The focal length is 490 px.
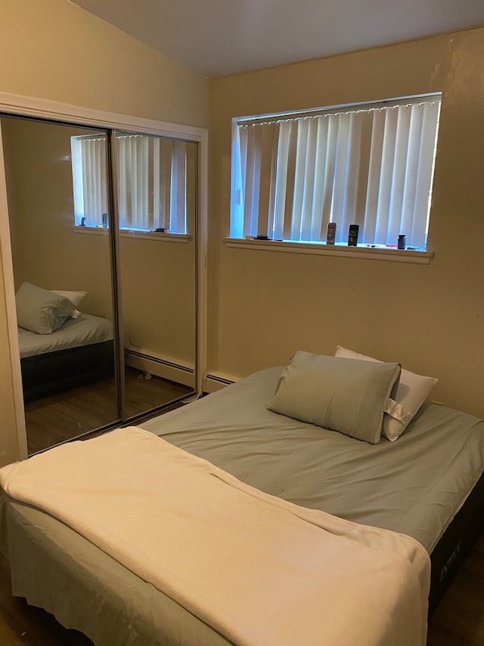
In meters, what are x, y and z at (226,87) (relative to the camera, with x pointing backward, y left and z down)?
(-3.24, 0.10, -1.56)

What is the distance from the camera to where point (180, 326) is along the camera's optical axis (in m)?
3.56

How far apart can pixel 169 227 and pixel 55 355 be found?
1.15m

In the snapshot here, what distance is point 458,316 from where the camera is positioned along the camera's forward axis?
2533 millimetres

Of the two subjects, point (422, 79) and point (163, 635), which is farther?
point (422, 79)

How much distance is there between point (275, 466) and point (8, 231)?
5.61ft

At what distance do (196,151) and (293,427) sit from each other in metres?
2.07

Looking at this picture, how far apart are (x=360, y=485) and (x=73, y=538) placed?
1.03 meters

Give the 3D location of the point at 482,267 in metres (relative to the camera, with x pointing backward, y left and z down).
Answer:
(-2.43, -1.20, -0.27)

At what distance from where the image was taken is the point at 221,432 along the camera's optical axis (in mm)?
2184

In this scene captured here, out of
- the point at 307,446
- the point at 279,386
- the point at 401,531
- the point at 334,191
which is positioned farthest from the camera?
the point at 334,191

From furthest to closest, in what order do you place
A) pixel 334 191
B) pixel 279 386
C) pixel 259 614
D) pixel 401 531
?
pixel 334 191 > pixel 279 386 > pixel 401 531 > pixel 259 614

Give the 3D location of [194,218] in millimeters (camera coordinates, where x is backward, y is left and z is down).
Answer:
(-3449, 334, -738)

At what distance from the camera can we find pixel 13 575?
68.2 inches

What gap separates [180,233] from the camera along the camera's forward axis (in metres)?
3.43

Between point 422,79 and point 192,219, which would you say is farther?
point 192,219

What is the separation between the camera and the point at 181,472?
1819 mm

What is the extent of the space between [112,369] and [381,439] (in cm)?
177

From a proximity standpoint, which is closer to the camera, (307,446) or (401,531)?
(401,531)

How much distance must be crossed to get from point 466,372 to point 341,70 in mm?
1789

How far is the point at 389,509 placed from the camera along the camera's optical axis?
170 cm

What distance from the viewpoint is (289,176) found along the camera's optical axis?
10.2 ft

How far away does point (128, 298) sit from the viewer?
10.2 feet
